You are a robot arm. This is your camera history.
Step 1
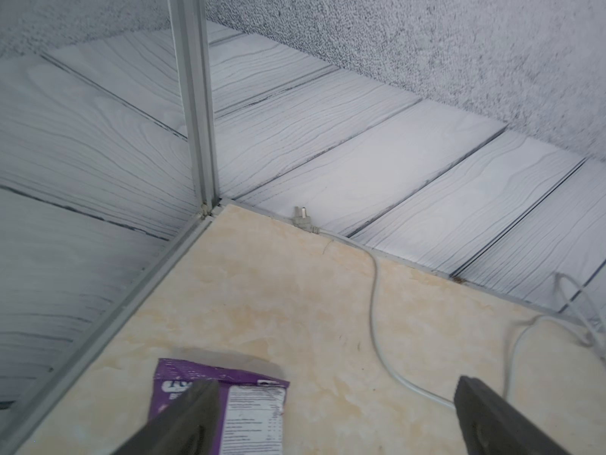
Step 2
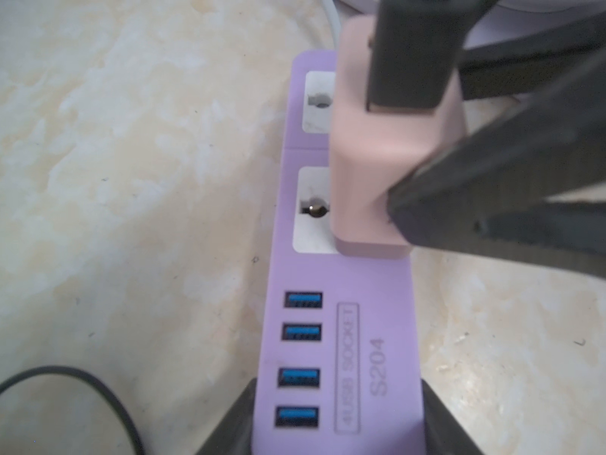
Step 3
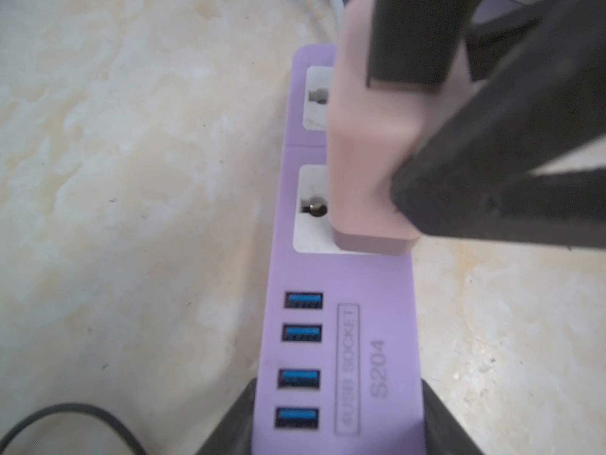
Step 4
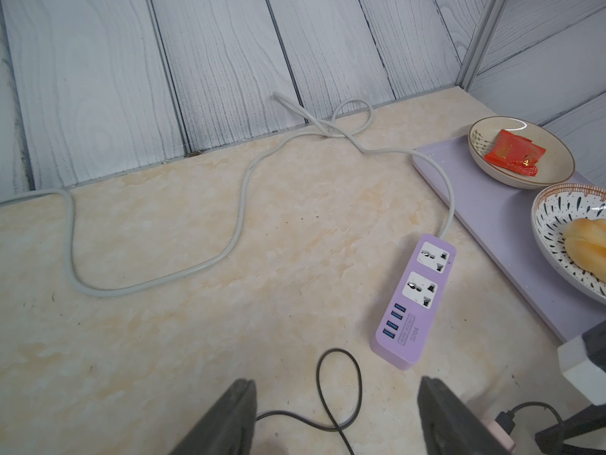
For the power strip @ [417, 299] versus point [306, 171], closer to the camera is the power strip @ [417, 299].
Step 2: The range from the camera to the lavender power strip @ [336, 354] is 7 centimeters.
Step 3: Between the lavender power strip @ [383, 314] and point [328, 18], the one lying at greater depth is point [328, 18].
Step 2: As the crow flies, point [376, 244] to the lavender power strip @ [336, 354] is 3 centimeters.
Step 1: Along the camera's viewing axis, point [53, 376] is 26 centimeters out.
